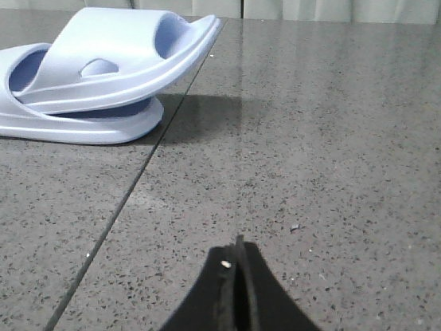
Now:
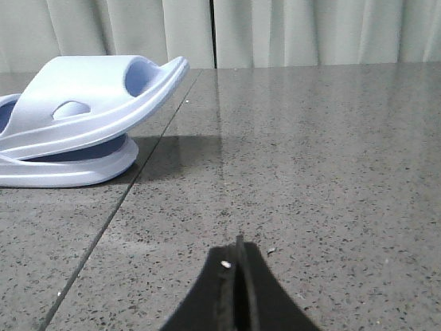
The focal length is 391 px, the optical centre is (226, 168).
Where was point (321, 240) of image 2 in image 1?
[345, 220]
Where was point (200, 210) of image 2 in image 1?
[225, 179]
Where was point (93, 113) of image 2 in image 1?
[121, 73]
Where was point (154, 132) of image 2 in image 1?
[178, 90]
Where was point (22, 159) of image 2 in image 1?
[49, 114]
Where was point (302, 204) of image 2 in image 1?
[326, 180]
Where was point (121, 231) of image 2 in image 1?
[146, 195]
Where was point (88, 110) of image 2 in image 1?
[116, 70]
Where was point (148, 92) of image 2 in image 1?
[178, 55]
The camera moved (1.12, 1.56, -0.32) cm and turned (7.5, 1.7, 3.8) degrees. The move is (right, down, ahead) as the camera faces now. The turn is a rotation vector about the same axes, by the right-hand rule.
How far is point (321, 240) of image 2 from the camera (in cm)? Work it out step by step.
Same point in image 1: (345, 220)
Lens distortion: small
Without the rotation = (345, 220) rotated by (-7.5, -1.7, -3.8) degrees = (340, 265)
Disparity in y = 265 - 240 = 25 px
Pixels from centre = 265 - 168 = 97 px
Depth = (focal length × move down - pixels from centre × move ahead) / disparity = (391 × 1.56 - 97 × (-0.32)) / 25 = (609.96 - (-31.04)) / 25 = 641 / 25 = 25.6 cm
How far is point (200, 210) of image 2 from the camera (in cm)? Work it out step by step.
Same point in image 1: (225, 179)
Lens distortion: small
Without the rotation = (225, 179) rotated by (-7.5, -1.7, -3.8) degrees = (216, 231)
Disparity in y = 231 - 210 = 21 px
Pixels from centre = 231 - 168 = 63 px
Depth = (focal length × move down - pixels from centre × move ahead) / disparity = (391 × 1.56 - 63 × (-0.32)) / 21 = (609.96 - (-20.16)) / 21 = 630.12 / 21 = 30.0 cm
